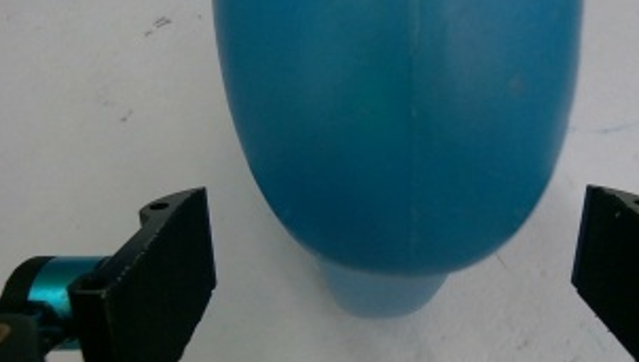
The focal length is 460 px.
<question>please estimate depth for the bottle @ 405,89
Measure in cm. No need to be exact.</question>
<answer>About 8 cm.</answer>
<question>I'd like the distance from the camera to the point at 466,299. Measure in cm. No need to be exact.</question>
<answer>About 20 cm.</answer>
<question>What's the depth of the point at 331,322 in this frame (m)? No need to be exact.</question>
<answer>About 0.20 m.</answer>
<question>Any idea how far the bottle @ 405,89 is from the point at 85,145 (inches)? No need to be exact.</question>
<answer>About 8 in.</answer>
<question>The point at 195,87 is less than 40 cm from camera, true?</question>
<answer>Yes.</answer>
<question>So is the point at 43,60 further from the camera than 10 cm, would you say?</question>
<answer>Yes.</answer>
